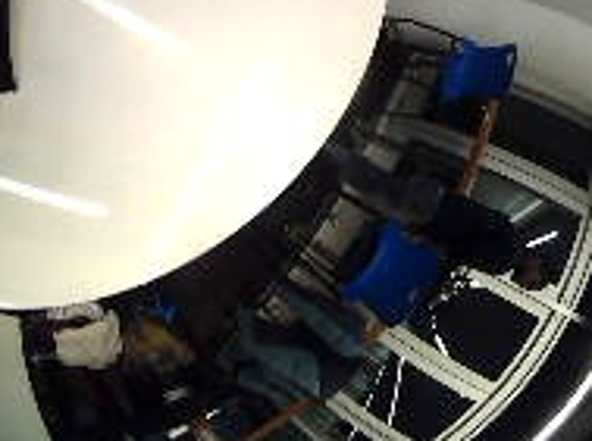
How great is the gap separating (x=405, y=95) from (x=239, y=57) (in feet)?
9.249

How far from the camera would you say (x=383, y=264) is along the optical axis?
1250mm

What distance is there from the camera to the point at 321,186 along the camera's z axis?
212.0cm

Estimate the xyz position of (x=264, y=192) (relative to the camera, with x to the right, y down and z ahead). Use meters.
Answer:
(-0.051, -0.045, 0.386)

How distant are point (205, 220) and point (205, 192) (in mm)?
47

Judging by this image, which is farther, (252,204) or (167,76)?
(252,204)

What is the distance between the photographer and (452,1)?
40.74 inches

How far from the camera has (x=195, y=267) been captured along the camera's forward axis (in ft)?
4.981

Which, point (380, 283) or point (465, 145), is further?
point (465, 145)

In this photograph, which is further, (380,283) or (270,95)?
(380,283)

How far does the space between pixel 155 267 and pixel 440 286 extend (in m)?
1.679

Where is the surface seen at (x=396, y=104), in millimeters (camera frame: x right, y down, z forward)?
(1221, -1279, 2452)

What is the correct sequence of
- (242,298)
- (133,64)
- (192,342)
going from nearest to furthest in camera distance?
(133,64) < (192,342) < (242,298)

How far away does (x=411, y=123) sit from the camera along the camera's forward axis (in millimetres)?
2394

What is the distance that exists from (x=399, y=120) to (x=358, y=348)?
7.700 feet

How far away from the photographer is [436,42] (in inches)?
53.53

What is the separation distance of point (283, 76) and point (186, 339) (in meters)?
1.200

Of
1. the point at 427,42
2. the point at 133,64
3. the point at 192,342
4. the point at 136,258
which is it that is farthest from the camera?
the point at 427,42

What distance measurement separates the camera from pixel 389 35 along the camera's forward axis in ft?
4.994

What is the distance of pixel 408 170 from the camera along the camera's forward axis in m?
2.396

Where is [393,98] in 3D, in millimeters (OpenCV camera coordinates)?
(1171, -1333, 2398)

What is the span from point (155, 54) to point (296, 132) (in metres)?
0.245

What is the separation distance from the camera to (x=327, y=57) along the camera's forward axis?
316 millimetres
